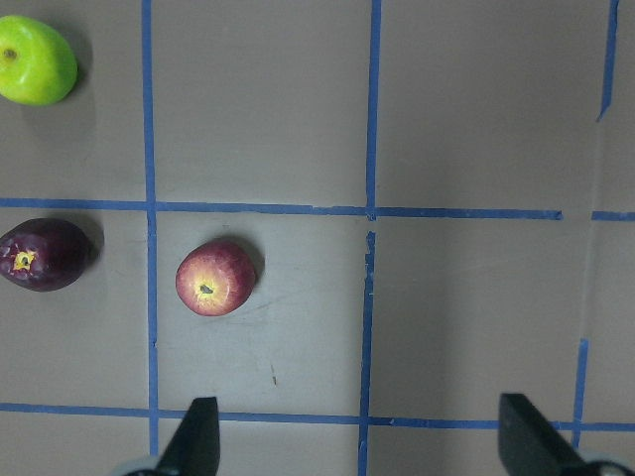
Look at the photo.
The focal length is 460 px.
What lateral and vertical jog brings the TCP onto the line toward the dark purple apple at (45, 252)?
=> Left: 27.9 cm; up: 1.3 cm.
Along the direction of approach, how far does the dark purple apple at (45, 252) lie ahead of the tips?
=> Approximately 28.3 cm.
